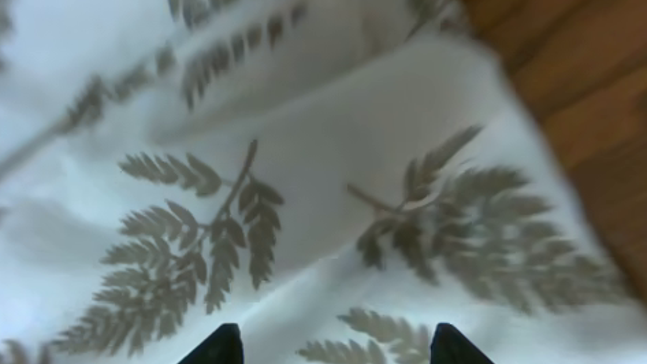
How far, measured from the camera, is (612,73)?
0.487 feet

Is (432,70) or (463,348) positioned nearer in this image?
(463,348)

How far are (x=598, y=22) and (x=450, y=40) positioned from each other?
5.0cm

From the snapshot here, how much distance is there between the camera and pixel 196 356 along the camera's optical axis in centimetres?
7.6

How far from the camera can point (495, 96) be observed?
0.495 feet

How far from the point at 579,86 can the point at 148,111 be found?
14.9 cm

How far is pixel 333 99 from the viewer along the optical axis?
0.156 m

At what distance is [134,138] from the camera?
0.159 meters

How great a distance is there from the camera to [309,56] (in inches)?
6.05

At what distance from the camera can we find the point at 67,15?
156mm

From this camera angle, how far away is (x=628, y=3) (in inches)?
5.80

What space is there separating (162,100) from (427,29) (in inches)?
3.73

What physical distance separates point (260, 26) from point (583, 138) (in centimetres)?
11.7

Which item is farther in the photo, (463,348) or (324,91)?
(324,91)

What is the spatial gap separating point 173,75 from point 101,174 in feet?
0.143

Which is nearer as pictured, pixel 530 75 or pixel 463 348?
pixel 463 348

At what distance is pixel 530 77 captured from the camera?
0.495 feet

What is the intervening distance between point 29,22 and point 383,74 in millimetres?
124

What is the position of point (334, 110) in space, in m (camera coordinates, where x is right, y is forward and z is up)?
(0.004, 0.156, 0.025)

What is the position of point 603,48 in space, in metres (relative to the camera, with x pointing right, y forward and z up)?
(0.095, 0.148, 0.045)

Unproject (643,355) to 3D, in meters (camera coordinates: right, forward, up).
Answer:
(0.111, 0.147, -0.060)
